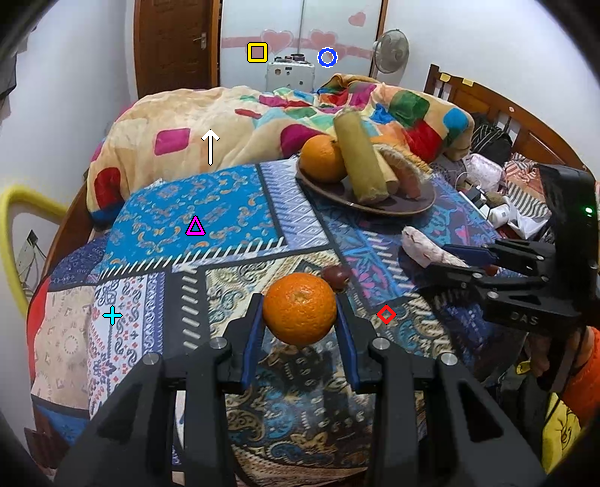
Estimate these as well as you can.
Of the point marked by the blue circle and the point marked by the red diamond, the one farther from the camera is the point marked by the blue circle.
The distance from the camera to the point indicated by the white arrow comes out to 0.479 m.
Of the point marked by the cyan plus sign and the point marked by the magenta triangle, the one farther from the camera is the point marked by the magenta triangle.
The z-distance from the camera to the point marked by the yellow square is 1.449 m.
